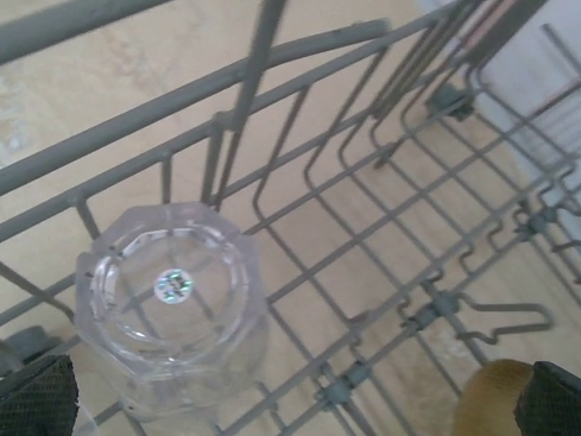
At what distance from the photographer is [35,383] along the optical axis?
3.22 inches

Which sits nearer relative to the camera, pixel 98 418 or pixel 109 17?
pixel 109 17

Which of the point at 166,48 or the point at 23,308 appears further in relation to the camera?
the point at 166,48

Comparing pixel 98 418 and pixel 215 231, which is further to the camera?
pixel 98 418

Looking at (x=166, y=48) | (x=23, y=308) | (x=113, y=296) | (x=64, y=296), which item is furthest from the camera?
(x=166, y=48)

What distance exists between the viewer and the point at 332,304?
28.1 cm

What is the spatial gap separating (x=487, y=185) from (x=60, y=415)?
13.93 inches

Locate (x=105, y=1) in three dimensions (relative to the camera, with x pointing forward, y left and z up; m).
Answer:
(0.069, 0.027, 0.032)

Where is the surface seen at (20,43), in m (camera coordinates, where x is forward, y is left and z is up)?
(0.065, 0.037, 0.024)

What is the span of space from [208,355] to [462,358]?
8.86 inches

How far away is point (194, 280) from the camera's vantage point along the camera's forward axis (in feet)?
0.556

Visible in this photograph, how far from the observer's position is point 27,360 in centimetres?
23.6

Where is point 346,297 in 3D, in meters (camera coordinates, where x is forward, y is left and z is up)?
(0.315, -0.038, -0.054)

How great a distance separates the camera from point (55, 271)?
0.913 ft

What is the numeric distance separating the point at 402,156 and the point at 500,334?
0.149 meters

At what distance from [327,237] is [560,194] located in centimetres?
21.3

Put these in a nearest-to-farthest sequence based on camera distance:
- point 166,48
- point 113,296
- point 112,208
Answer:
1. point 113,296
2. point 112,208
3. point 166,48

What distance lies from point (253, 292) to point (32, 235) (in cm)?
18.0

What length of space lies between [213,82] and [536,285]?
0.333 m

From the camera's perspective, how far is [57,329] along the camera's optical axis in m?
0.267

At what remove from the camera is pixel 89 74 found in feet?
1.070

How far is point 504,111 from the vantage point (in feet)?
1.332

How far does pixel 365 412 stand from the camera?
0.965 feet
